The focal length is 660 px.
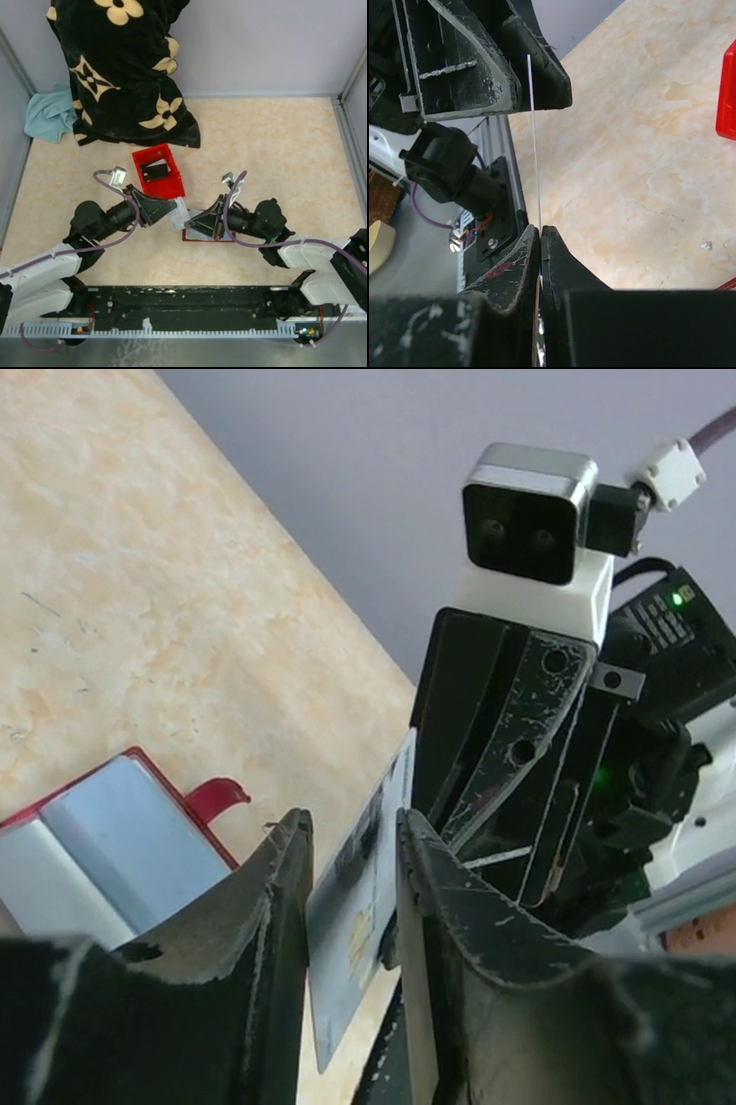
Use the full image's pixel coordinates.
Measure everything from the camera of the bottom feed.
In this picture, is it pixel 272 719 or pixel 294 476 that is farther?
pixel 294 476

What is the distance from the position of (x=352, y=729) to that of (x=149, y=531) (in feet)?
0.767

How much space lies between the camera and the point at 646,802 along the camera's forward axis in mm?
345

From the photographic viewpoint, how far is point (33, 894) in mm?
279

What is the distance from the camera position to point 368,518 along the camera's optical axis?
761mm

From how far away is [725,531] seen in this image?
26.04 inches

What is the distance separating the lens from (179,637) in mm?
476

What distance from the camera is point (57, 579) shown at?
417 millimetres

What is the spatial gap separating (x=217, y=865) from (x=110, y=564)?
23.8cm

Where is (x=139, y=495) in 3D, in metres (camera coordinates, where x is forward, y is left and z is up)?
(0.542, 0.190, 0.200)

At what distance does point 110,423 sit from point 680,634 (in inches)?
20.30

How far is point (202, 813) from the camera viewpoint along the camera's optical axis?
391mm

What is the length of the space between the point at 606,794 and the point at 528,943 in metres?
0.289

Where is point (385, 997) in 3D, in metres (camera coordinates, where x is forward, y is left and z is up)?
(0.428, -0.011, -0.168)

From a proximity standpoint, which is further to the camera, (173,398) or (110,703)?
(173,398)

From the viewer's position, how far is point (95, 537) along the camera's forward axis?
1.543ft

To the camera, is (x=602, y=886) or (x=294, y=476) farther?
(x=294, y=476)
